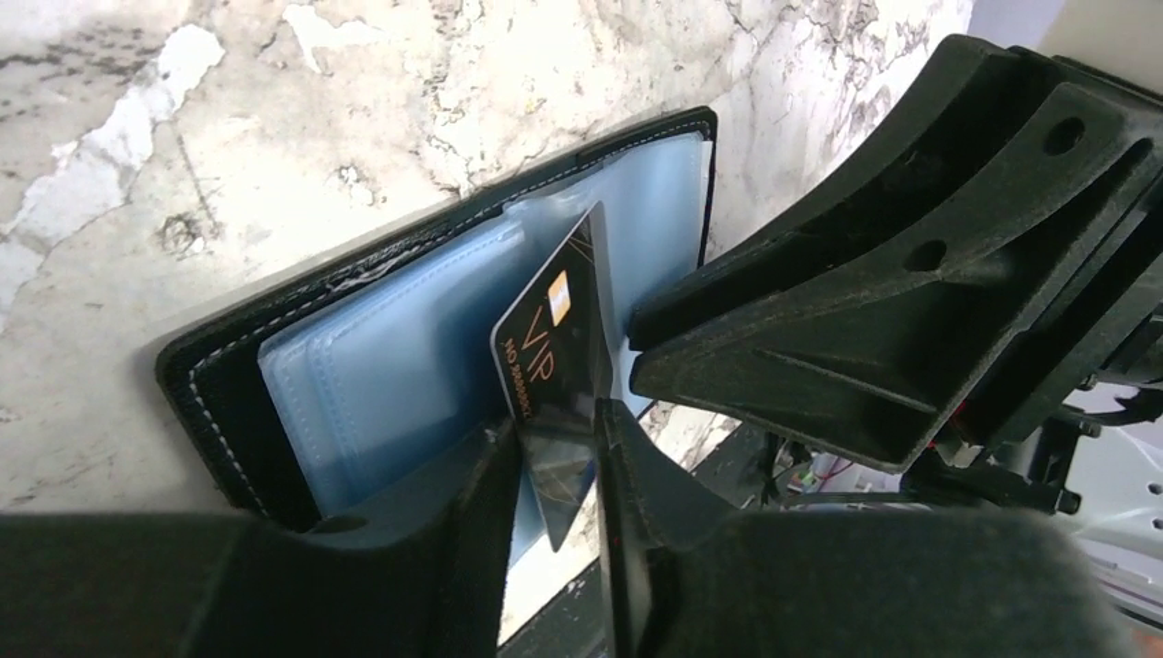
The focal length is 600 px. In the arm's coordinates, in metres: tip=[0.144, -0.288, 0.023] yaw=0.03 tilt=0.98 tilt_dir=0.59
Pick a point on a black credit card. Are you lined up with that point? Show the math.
Black credit card: at (550, 352)
Where the gripper would land if lowered vertically: (558, 410)
Gap right in the picture ≈ -0.004 m
Gap up in the picture ≈ 0.018 m
Picture right, in the arm's axes = (cos(yaw), sin(yaw)) = (cos(0.03), sin(0.03)) = (1.000, 0.030)
Picture up, in the arm's axes = (-sin(yaw), cos(yaw)) = (-0.030, 1.000)
Move = gap right · picture right + gap up · picture up = -0.004 · (1.000, 0.030) + 0.018 · (-0.030, 1.000) = (-0.005, 0.018) m
New position = tip + move = (0.144, -0.288) + (-0.005, 0.018) = (0.139, -0.270) m
Length of the move = √((-0.005)² + 0.018²) = 0.019 m
Lined up (within 0.02 m)? 0.019 < 0.02, so yes
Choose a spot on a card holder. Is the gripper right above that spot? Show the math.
Card holder: at (211, 380)
Where the gripper would land if lowered vertically: (558, 410)
Gap right in the picture ≈ -0.069 m
Gap up in the picture ≈ 0.034 m
Picture right, in the arm's axes = (cos(yaw), sin(yaw)) = (cos(0.03), sin(0.03)) = (1.000, 0.030)
Picture up, in the arm's axes = (-sin(yaw), cos(yaw)) = (-0.030, 1.000)
Move = gap right · picture right + gap up · picture up = -0.069 · (1.000, 0.030) + 0.034 · (-0.030, 1.000) = (-0.070, 0.032) m
New position = tip + move = (0.144, -0.288) + (-0.070, 0.032) = (0.074, -0.256) m
Length of the move = √((-0.070)² + 0.032²) = 0.077 m
Lined up (within 0.02 m)? 0.077 ≥ 0.02, so no
